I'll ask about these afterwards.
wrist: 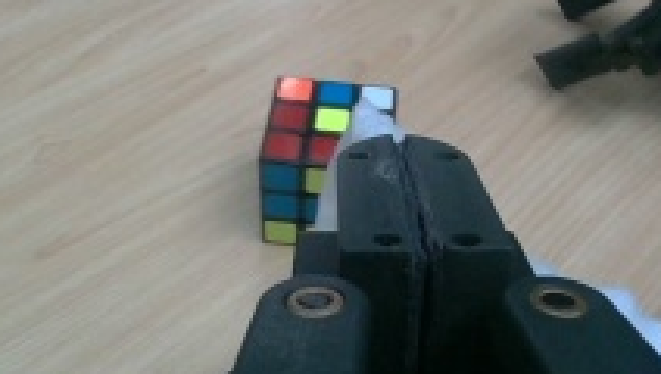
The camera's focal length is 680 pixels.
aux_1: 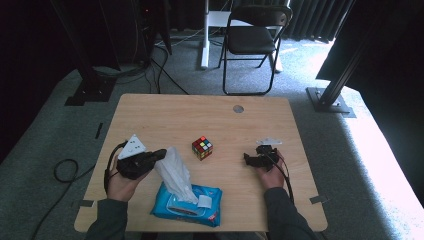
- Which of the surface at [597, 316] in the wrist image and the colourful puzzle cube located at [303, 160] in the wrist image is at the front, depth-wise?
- I'd say the surface at [597, 316] in the wrist image.
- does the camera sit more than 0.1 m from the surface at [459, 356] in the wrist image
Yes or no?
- no
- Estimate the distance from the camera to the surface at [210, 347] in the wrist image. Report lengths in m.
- About 0.28 m from the camera.
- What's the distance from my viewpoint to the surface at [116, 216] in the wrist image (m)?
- 0.33 m from the camera.
